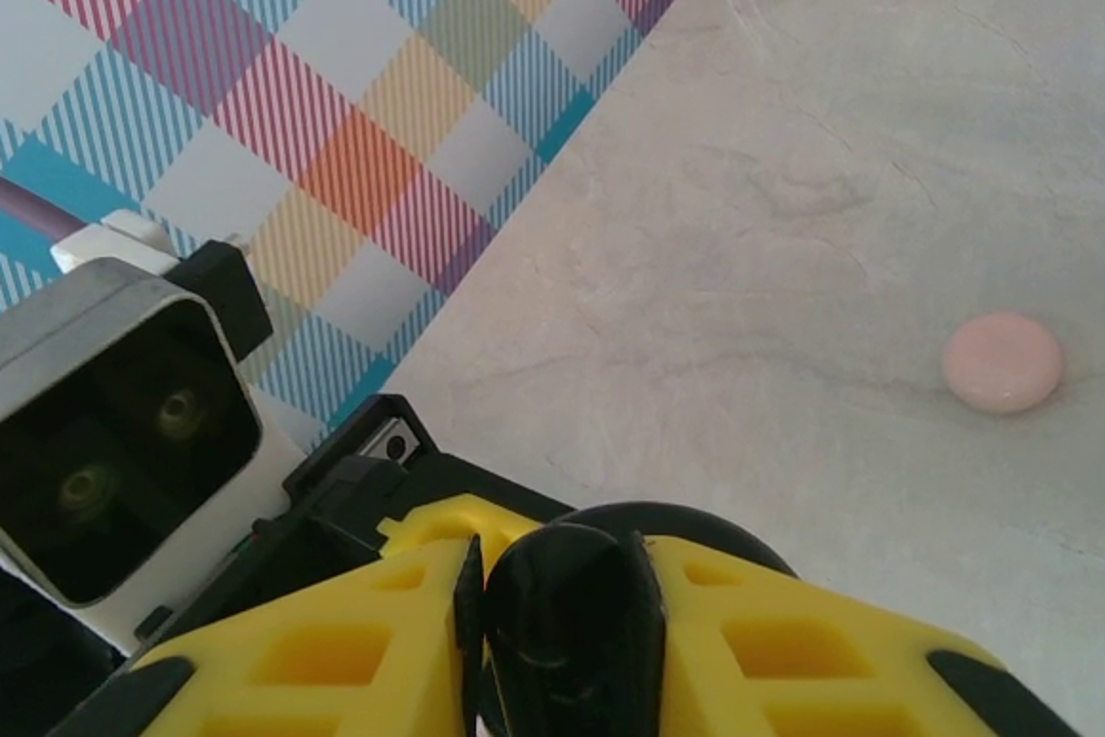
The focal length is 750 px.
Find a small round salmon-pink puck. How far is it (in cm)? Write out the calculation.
Location: (1001, 358)
Edge pixels: (1003, 313), (1003, 414)
Apparent size = 414 - 313 = 101 px
Physical size ≈ 4.8 cm
Distance = focal length · physical size / apparent size = 750 · 4.8 / 101 = 35.6 cm
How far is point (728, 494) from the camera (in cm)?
41.9
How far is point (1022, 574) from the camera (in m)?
0.314
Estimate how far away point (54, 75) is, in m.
0.542
